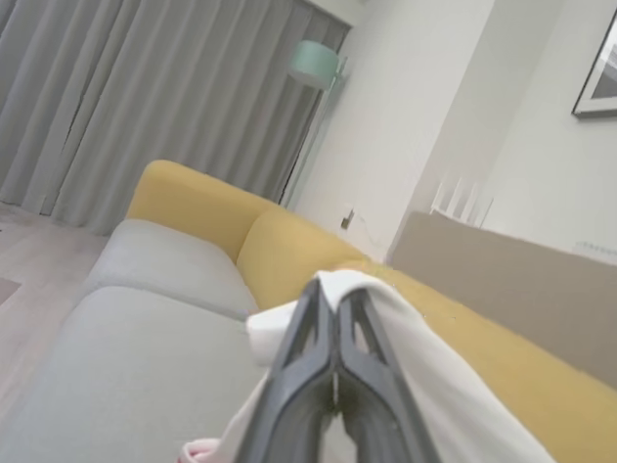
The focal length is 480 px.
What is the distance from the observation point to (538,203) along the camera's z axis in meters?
1.54

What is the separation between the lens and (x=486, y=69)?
176.0cm

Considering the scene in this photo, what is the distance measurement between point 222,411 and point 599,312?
75.1 cm

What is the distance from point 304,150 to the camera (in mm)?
3446

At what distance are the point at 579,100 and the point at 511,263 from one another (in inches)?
26.97

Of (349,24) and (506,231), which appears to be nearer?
(506,231)

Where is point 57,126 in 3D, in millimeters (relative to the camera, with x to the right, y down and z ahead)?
(-1594, -665, 3116)

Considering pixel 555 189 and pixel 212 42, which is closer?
pixel 555 189

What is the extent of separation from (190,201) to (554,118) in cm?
177.9

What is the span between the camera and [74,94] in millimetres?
3124

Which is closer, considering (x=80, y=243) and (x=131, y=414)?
(x=131, y=414)

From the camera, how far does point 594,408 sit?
1.934 ft

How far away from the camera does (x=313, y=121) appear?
3523mm

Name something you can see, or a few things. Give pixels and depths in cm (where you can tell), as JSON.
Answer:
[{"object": "grey sofa seat", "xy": [136, 389], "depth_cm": 79.2}, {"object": "garment", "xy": [457, 436]}]

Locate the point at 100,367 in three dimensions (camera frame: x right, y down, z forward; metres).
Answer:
(-0.359, 0.235, 0.828)

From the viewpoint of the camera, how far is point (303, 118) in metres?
3.56

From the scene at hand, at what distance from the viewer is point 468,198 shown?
177.3 centimetres

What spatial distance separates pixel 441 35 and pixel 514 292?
4.397ft
